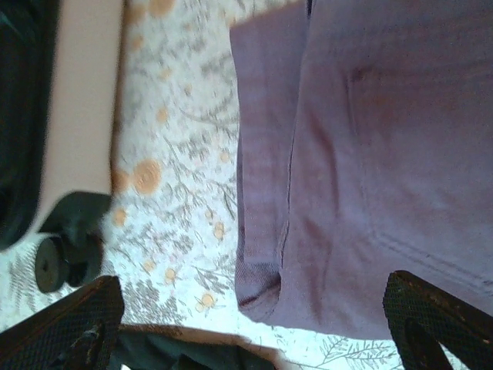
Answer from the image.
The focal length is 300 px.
[request] Were the black suitcase wheel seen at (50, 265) exchanged with an item placed at the very middle of the picture, in which direction, left or right, would the item be carried?
[reply] left
[request] Dragging the black suitcase wheel to the left in the image: away from the centre or toward the centre?
[reply] away from the centre
